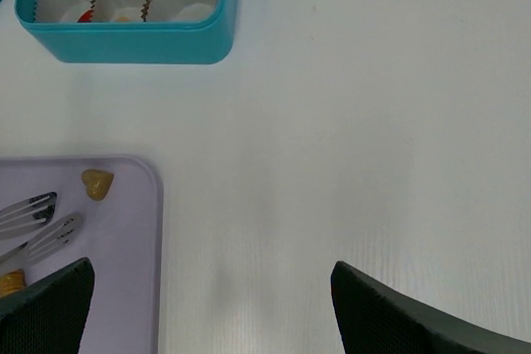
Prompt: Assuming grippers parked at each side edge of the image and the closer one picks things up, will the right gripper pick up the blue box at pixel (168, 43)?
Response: no

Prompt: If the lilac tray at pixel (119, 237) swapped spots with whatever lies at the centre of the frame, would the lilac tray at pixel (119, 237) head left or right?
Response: right

